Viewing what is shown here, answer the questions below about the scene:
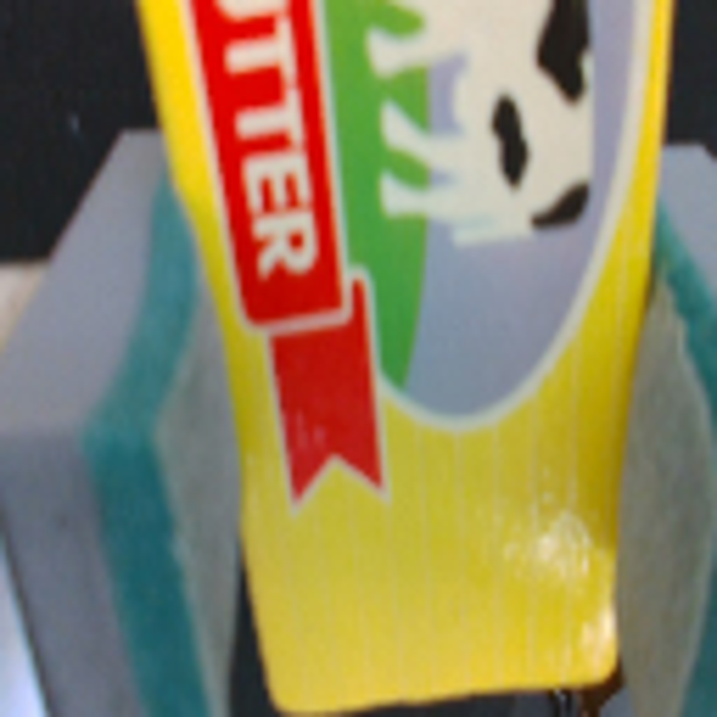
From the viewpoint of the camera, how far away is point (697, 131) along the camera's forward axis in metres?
0.213

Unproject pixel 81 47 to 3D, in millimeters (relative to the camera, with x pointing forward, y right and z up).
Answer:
(208, -83, 72)

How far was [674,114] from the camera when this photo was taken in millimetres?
212

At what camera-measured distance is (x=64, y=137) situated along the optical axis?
0.704ft

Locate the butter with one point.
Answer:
[422,310]

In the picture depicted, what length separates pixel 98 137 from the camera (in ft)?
0.702

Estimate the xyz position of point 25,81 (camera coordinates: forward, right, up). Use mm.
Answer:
(211, -102, 65)

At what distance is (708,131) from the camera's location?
0.213 meters

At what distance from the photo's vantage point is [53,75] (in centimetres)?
21.0

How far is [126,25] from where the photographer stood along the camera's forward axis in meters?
0.205

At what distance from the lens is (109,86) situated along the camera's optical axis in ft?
0.688
